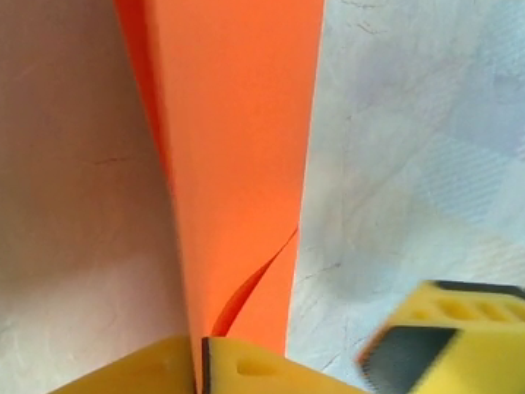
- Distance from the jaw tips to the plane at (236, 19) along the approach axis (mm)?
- 36 millimeters
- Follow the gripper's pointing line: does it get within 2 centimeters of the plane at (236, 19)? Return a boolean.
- False
